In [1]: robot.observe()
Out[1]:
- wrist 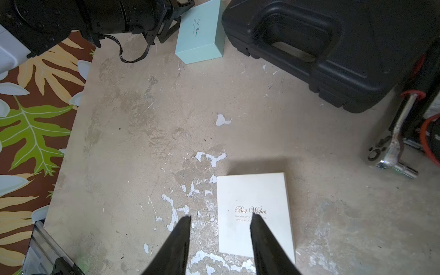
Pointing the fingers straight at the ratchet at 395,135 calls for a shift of 0.18 meters to the right and 0.02 meters up.
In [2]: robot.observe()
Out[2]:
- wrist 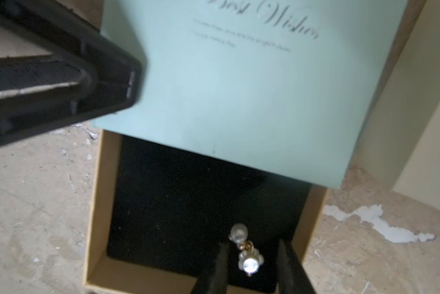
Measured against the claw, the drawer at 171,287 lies left.
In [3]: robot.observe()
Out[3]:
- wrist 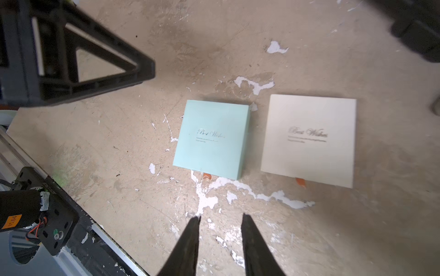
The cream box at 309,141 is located 0.14 meters from the end effector's fingertips.
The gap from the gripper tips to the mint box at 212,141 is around 0.12 meters.
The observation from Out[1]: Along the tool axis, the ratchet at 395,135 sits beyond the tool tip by 0.08 meters.
